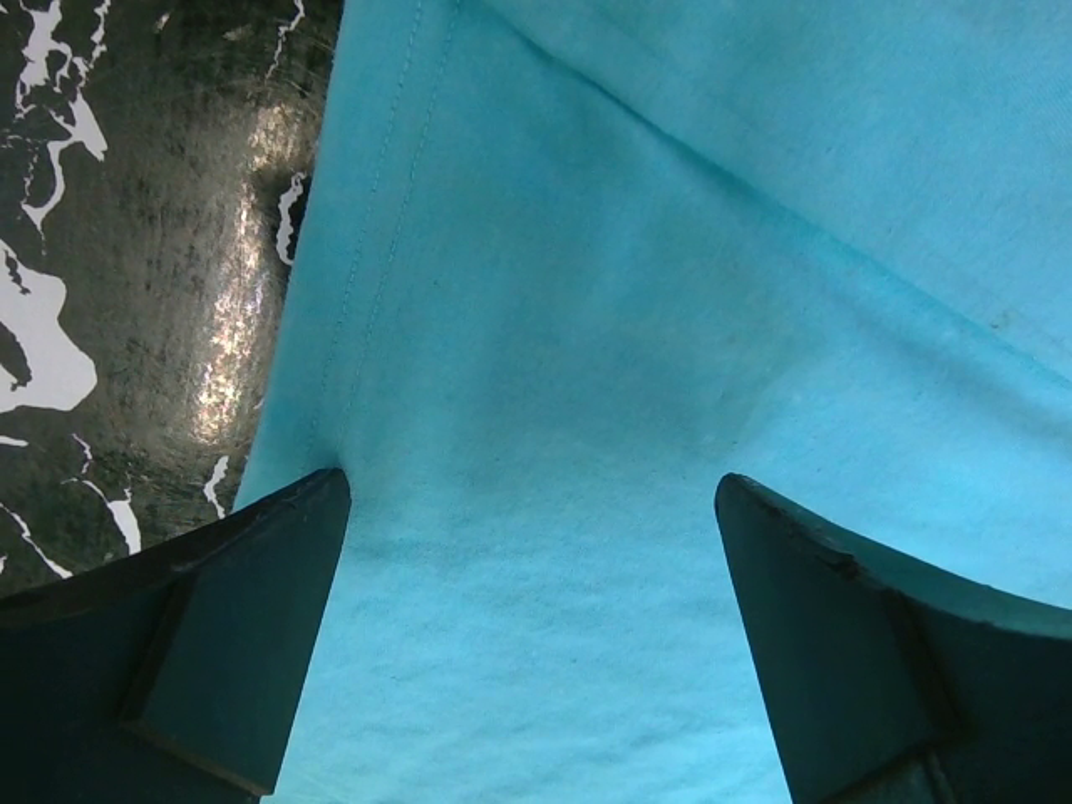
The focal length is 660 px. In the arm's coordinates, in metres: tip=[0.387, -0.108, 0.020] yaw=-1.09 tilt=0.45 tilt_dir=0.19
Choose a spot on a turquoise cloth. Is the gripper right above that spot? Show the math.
Turquoise cloth: pixel (630, 250)
Where the gripper would land: (525, 474)
Gap right in the image ≈ 0.021 m
Gap up in the image ≈ 0.053 m
Image right, in the arm's axes = (cos(yaw), sin(yaw)) = (cos(-1.09), sin(-1.09)) = (0.462, -0.887)
Image up, in the arm's axes = (-sin(yaw), cos(yaw)) = (0.887, 0.462)
Move = gap right × image right + gap up × image up = 0.021 × (0.462, -0.887) + 0.053 × (0.887, 0.462) = (0.057, 0.006) m
New position = tip + move = (0.387, -0.108) + (0.057, 0.006) = (0.444, -0.102) m
Distance to move = √(0.057² + 0.006²) = 0.057 m
Lined up (within 0.02 m)? 0.057 ≥ 0.02, so no
